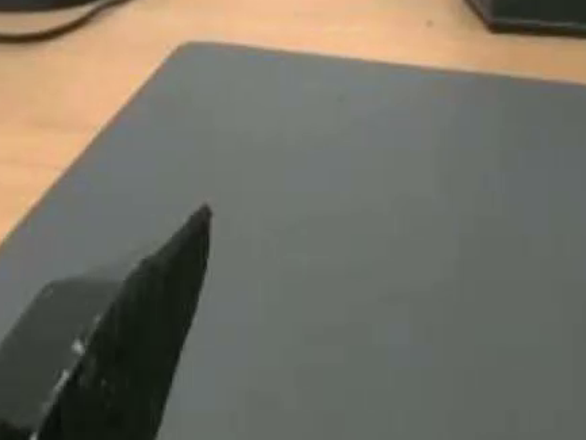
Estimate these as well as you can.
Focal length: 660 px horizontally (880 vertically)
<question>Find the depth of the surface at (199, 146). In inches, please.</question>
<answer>I'd say 15.4 in.</answer>
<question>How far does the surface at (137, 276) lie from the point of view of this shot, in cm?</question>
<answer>The surface at (137, 276) sits about 10.9 cm away.</answer>
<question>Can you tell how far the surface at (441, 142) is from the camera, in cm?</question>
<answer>It's roughly 40.1 cm from the lens.</answer>
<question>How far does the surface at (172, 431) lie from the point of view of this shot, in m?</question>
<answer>It's 0.226 m away.</answer>
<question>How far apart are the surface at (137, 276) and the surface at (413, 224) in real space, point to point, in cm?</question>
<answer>They're about 23.3 cm apart.</answer>
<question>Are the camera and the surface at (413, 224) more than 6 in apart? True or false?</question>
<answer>true</answer>
